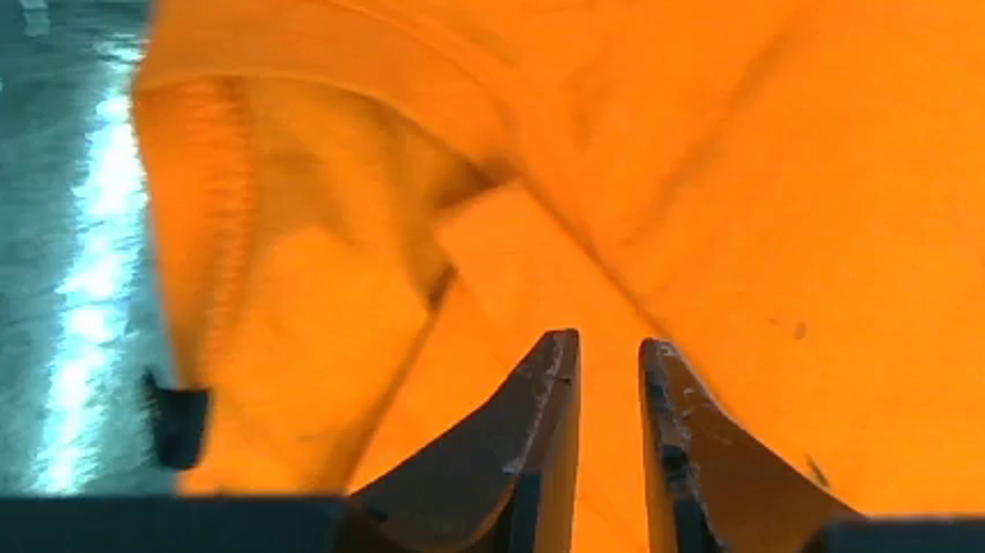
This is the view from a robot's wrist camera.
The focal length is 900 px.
The sideways correction needed to align the end effector with the orange cloth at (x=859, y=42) is 6 cm right.
The along-axis distance from the fingertips to the orange cloth works out to 11 cm.
